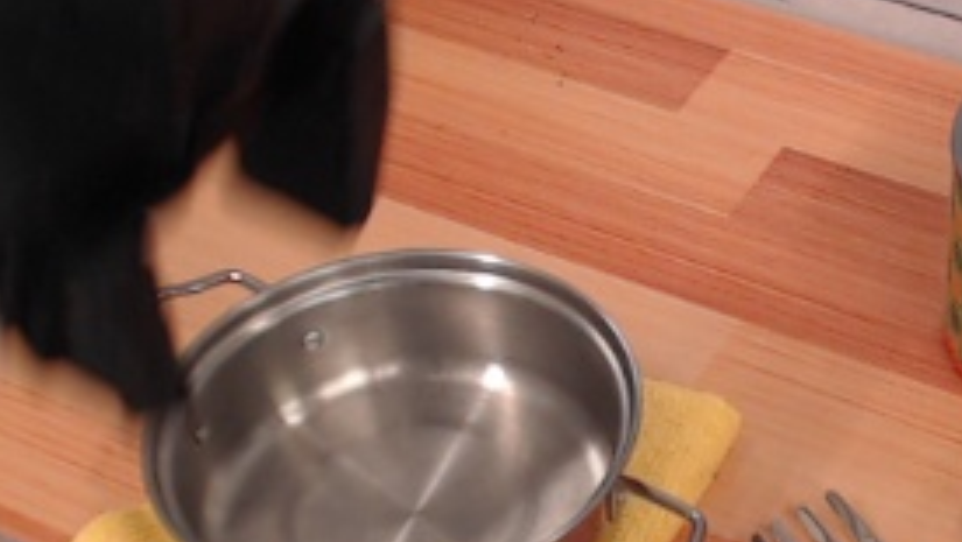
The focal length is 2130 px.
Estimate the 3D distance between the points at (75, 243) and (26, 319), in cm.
1.5
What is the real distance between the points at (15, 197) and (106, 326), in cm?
3.0
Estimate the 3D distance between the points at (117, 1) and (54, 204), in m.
0.033
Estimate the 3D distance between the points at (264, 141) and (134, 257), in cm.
6.9
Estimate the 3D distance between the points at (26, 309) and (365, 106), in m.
0.075
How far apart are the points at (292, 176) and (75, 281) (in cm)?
7.6
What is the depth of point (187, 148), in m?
0.343
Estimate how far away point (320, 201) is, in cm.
39.3
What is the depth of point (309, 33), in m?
0.360
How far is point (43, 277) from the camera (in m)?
0.323
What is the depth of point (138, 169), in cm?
33.5
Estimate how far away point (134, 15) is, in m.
0.311
